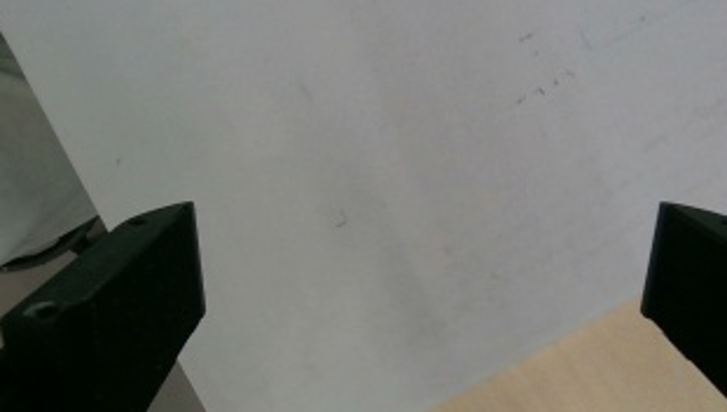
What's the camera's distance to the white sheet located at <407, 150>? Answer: about 248 mm
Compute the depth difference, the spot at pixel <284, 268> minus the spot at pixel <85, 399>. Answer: about 180 mm
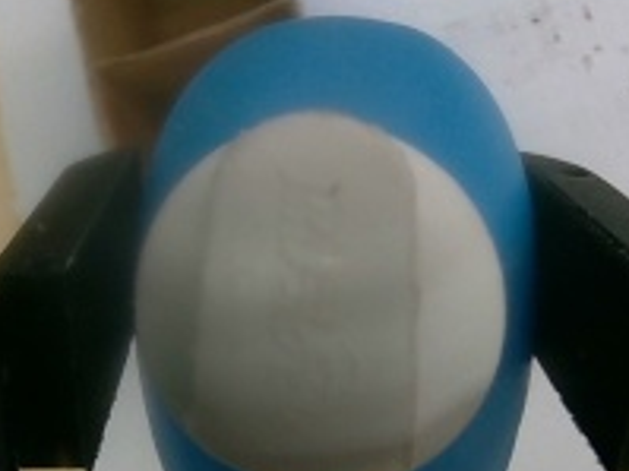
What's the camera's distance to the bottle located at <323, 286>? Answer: about 69 mm
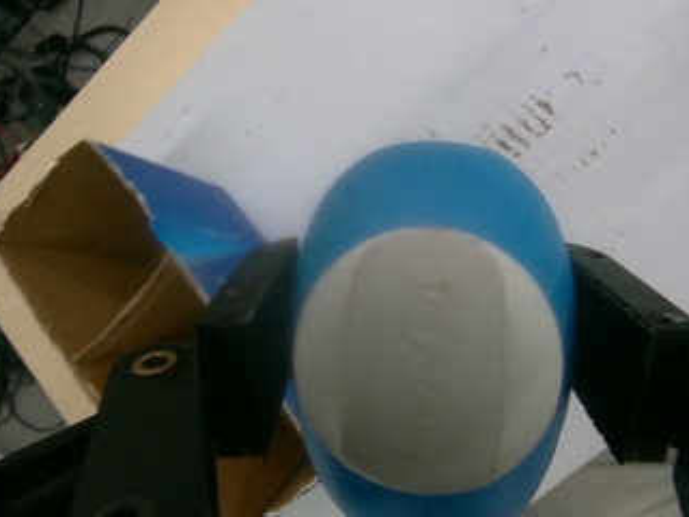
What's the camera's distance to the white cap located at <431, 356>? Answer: about 69 mm
